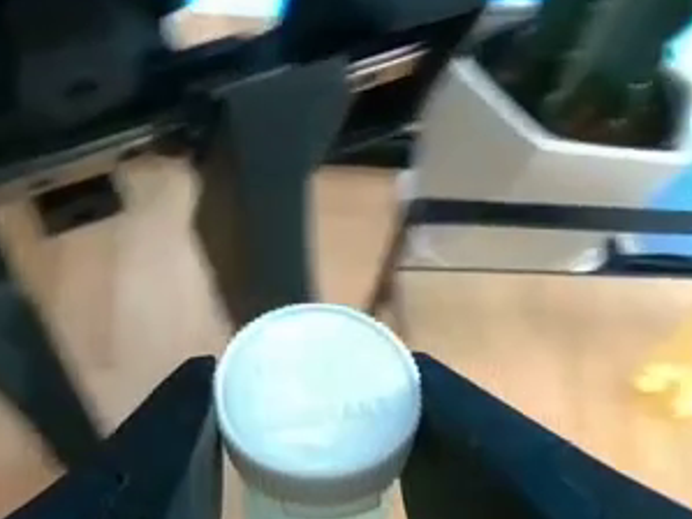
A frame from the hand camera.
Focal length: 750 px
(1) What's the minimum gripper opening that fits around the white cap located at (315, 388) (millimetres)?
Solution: 24 millimetres
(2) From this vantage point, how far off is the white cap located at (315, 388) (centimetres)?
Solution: 9.2 centimetres
